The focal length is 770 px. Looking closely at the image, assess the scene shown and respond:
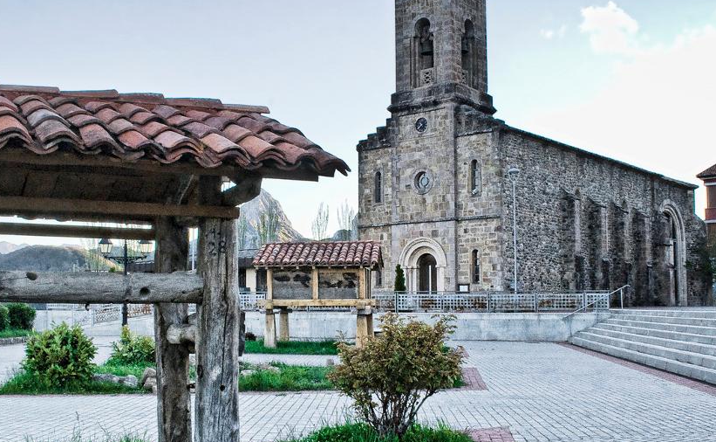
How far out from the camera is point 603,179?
4337 centimetres

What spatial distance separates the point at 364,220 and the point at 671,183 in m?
23.9

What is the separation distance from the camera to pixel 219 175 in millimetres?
4840

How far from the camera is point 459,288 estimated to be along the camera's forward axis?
34605mm

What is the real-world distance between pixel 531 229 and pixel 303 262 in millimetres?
16639

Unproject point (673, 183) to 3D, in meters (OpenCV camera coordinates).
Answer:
(20.43, -2.41, 51.53)

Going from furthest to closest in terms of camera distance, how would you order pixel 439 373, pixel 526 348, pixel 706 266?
pixel 706 266 → pixel 526 348 → pixel 439 373

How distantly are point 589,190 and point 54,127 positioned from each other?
131 feet

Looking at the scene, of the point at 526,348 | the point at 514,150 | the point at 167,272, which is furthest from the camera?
the point at 514,150

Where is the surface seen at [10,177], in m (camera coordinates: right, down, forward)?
(-2.51, -0.31, 5.39)

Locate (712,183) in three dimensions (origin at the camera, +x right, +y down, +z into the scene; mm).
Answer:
(23926, -2513, 53864)

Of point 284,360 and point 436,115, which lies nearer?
point 284,360

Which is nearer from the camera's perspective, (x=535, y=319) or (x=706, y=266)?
(x=535, y=319)

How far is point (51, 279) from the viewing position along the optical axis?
4.65 metres

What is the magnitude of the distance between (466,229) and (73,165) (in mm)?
31020

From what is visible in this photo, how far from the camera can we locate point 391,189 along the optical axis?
37402 millimetres

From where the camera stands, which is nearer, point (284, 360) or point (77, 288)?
point (77, 288)

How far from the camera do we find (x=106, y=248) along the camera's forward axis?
35838 millimetres

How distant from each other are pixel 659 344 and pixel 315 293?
30.1 feet

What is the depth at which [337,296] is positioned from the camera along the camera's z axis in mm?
22265

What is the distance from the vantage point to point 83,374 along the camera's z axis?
14.0 m

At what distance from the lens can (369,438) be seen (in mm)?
7824

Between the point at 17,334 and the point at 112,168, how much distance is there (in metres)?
26.5
